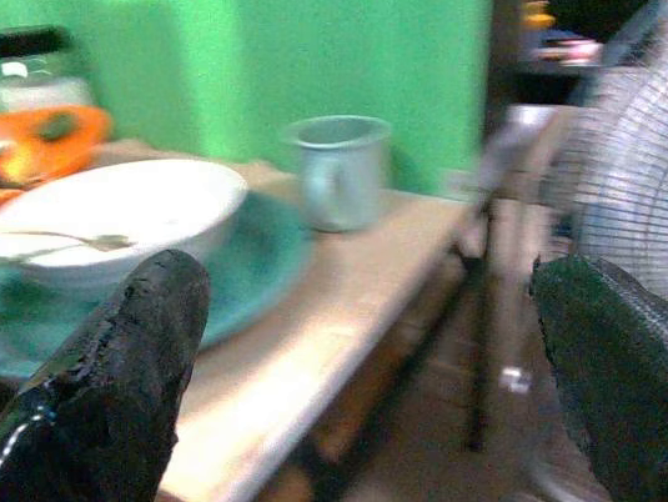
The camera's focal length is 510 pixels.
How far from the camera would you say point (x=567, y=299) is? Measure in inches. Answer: 3.4 inches.
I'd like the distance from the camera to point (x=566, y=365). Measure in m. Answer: 0.088 metres.
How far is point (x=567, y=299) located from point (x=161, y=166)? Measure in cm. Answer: 36.0 centimetres.
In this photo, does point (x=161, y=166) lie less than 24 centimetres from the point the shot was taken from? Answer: Nope.
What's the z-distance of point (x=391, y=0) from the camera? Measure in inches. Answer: 15.9 inches.
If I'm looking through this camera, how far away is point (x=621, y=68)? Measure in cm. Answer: 40.9 centimetres.
